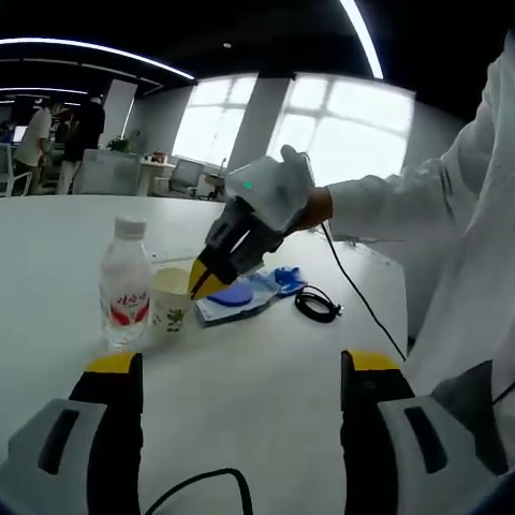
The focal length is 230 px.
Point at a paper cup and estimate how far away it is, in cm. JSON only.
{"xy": [172, 300], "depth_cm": 26.8}
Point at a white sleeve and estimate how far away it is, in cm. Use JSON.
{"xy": [431, 197], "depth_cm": 21.8}
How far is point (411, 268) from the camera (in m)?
1.905
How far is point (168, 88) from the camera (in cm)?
421.1
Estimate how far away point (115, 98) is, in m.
3.906
